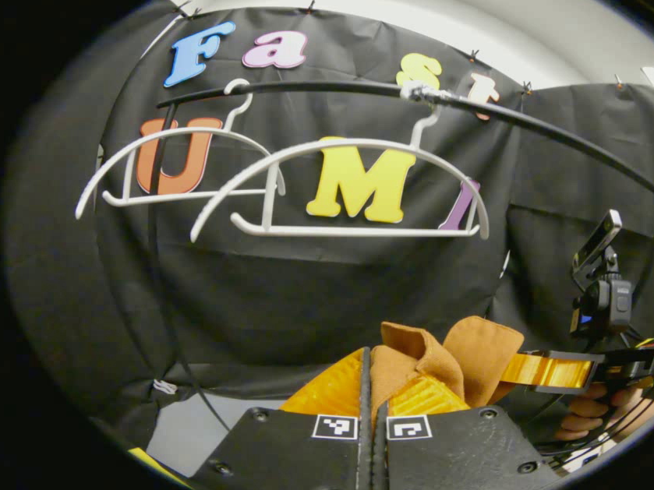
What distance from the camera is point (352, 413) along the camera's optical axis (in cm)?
7.5

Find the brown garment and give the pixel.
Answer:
(453, 357)

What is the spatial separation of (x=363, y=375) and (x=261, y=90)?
32.9 cm

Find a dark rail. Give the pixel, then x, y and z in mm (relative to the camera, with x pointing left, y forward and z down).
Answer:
[425,95], at (-85, 179, -162)

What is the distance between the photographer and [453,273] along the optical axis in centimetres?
83.4

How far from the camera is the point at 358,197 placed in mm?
706

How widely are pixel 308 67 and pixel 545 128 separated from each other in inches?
27.89

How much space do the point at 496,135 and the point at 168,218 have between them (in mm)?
1180

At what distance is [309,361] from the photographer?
0.883 m

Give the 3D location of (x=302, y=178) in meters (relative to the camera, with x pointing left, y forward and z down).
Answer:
(0.073, 0.673, -0.209)

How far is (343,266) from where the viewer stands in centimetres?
75.5

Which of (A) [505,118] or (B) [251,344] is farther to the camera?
(B) [251,344]

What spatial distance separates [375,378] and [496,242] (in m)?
0.990

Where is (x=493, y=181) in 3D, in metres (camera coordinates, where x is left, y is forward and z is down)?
(-0.617, 0.752, -0.276)

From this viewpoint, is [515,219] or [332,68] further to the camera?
[515,219]

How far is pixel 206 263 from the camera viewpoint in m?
0.692

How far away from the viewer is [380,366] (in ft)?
0.361

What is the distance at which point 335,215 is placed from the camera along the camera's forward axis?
0.718 metres
